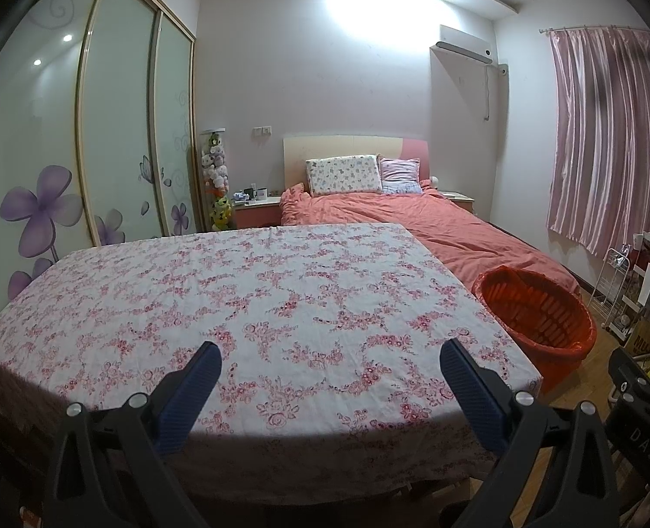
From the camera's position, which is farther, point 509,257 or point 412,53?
point 412,53

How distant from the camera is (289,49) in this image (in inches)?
76.26

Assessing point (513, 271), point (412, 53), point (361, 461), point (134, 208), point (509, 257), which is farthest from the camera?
point (412, 53)

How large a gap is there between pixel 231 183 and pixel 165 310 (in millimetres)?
2348

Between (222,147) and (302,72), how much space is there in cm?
105.1

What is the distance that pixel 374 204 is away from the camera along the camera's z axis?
2021 millimetres

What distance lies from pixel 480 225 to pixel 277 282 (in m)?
1.64

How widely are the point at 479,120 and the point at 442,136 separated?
61.7 centimetres

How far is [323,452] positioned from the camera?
0.647 feet

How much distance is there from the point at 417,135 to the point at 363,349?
2798mm

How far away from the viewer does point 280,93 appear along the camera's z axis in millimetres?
2133

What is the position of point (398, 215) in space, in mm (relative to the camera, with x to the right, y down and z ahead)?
(514, -344, 1797)

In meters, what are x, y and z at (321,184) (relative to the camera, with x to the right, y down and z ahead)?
(-0.029, -0.698, 2.265)

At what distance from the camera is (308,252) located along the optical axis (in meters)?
0.55

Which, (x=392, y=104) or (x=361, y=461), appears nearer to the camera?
(x=361, y=461)

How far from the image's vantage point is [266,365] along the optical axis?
271 millimetres

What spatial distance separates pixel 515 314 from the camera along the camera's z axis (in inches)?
19.44

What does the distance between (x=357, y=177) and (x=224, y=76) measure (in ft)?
5.48

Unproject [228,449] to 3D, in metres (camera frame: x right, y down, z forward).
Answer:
(-0.090, 0.167, 0.187)

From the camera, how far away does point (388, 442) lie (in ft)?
0.66

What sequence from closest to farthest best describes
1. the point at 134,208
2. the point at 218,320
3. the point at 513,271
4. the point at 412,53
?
the point at 218,320 < the point at 513,271 < the point at 134,208 < the point at 412,53

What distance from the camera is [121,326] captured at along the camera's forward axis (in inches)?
12.25

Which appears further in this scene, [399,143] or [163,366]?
[399,143]
